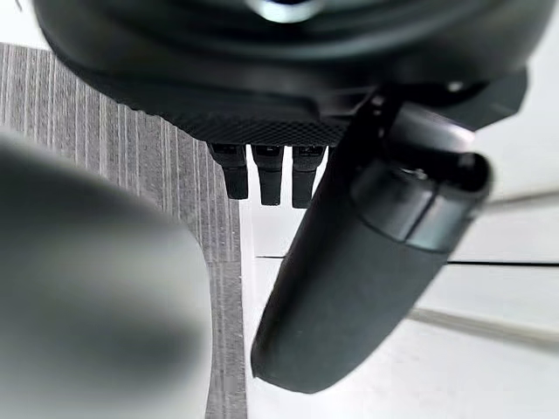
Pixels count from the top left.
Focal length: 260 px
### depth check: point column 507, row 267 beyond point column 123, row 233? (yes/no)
Yes.

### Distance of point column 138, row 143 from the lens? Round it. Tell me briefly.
Approximately 55cm.

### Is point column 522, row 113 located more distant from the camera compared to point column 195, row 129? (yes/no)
Yes.

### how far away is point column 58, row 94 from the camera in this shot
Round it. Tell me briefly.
The camera is 50cm from point column 58, row 94.

